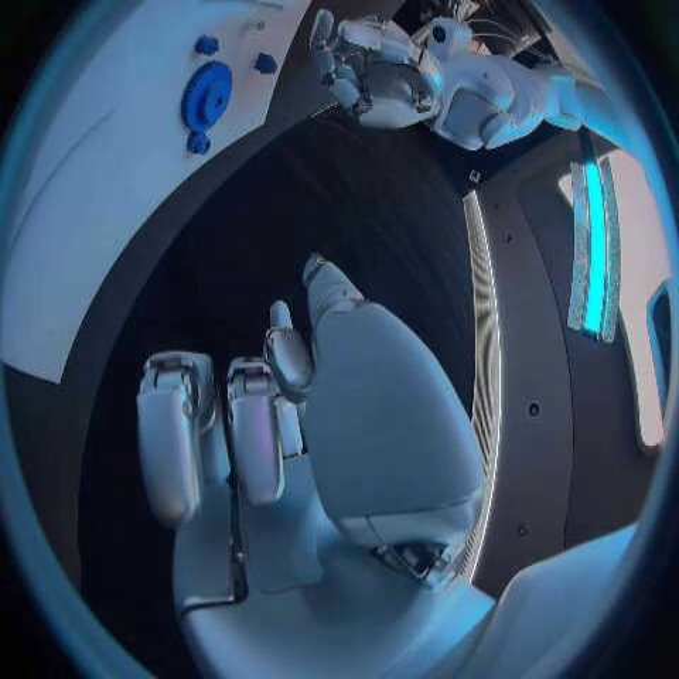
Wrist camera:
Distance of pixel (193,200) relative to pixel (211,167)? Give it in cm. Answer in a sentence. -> Pixel (211,167) and pixel (193,200) are 4.7 cm apart.
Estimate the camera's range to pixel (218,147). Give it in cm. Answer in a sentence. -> Along the camera's viewing axis, pixel (218,147) is 17.4 cm out.
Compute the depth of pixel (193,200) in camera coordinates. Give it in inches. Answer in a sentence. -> Pixel (193,200) has a depth from the camera of 8.0 in.
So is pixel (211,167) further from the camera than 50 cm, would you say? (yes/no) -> no
